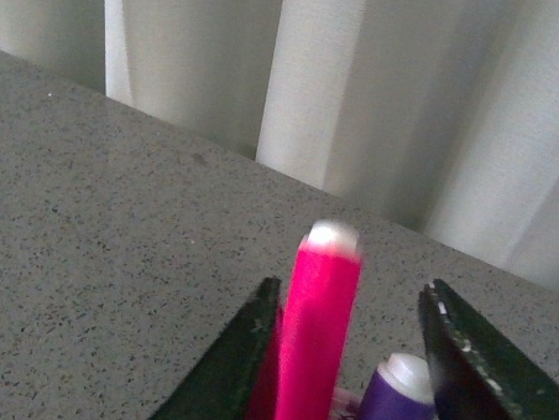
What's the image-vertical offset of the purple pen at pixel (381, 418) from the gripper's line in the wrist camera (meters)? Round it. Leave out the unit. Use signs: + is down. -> +0.02
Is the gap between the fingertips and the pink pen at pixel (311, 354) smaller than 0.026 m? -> Yep
